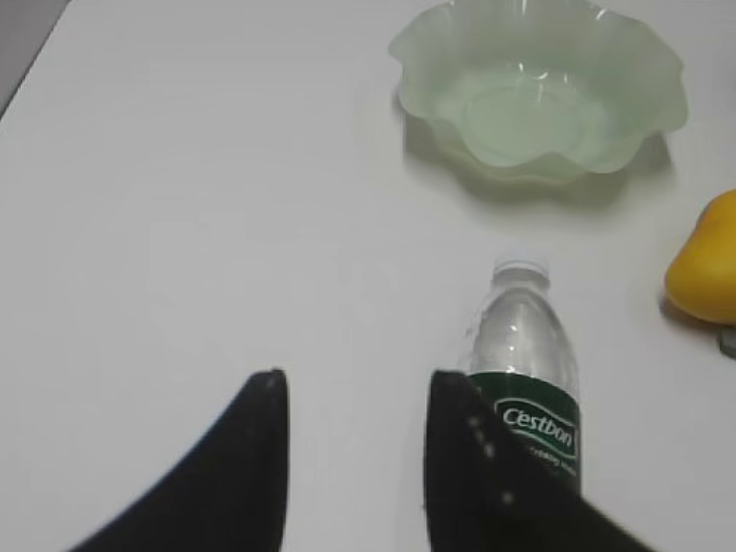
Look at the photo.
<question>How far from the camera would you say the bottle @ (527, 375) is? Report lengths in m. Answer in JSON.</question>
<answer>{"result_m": 0.360}</answer>
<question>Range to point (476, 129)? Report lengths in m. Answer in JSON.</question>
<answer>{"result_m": 0.554}</answer>
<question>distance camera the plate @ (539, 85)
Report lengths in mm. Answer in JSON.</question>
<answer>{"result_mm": 589}</answer>
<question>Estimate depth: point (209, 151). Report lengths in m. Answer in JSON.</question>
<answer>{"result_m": 0.537}</answer>
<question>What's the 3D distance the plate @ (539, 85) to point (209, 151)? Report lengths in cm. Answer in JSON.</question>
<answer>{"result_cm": 27.0}</answer>
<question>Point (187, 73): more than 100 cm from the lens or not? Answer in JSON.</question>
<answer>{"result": false}</answer>
